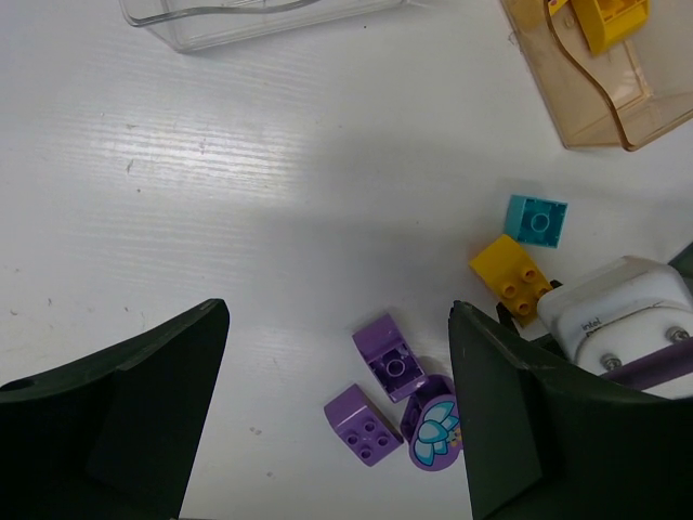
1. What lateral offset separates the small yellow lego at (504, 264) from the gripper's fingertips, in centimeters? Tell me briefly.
Looks like 11.0 cm right.
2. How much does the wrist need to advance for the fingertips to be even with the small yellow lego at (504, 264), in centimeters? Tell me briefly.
Something like 9.9 cm.
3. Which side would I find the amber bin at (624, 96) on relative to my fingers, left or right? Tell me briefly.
Hmm, right.
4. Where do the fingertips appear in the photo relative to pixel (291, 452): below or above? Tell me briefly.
The fingertips appear above pixel (291, 452) in the photo.
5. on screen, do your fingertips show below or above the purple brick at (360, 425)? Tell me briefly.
In the photo, the fingertips are above the purple brick at (360, 425).
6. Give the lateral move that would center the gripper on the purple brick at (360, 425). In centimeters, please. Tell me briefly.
Something like 1.6 cm right.
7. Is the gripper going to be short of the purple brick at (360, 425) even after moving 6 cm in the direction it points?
no
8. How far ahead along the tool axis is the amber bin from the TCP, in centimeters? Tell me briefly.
19.7 cm along the approach axis.
